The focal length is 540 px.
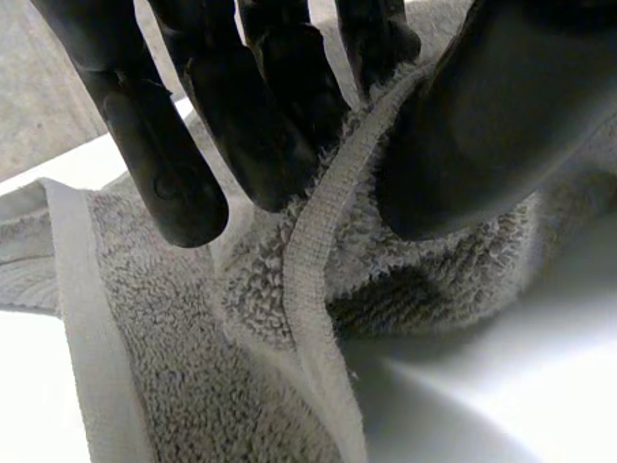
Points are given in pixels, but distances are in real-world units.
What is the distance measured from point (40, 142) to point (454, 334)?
0.582 meters

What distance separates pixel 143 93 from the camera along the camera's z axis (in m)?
0.121

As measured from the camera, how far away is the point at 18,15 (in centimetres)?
58.4

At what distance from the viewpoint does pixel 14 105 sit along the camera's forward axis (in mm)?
597

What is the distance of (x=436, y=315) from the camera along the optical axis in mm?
170

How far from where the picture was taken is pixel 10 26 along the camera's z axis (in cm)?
58.0

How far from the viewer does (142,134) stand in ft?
0.392

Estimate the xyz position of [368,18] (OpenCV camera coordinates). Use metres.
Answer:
(0.016, -0.056, 0.139)

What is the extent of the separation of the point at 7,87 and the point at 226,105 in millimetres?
567

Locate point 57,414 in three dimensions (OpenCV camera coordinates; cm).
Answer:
(-9.2, 6.8, 20.3)

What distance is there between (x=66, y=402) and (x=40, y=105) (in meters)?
0.497

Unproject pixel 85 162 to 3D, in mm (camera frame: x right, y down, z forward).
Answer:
(-228, -70, 564)

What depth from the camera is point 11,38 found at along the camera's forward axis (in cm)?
58.3

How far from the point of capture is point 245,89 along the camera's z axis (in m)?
0.125

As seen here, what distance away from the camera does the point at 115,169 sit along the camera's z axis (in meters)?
0.509
